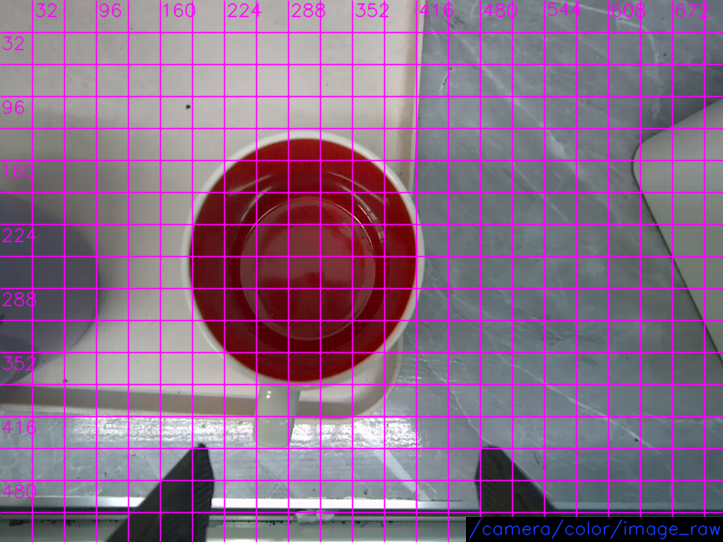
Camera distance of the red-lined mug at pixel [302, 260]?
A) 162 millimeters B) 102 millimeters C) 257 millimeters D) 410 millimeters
A
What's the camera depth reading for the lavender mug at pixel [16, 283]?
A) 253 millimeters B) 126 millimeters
B
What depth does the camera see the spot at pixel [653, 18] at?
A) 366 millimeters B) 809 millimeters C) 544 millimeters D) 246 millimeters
D
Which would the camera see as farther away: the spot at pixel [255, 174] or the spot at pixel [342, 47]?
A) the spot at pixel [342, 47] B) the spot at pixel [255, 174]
A
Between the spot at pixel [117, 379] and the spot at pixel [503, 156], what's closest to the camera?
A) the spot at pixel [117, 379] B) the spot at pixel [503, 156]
A
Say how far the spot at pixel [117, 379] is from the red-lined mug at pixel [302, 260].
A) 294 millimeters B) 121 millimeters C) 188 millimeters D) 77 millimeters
B
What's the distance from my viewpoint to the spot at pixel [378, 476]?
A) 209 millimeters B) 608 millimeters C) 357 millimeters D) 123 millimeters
A
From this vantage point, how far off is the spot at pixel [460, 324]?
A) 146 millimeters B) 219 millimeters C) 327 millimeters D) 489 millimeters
B
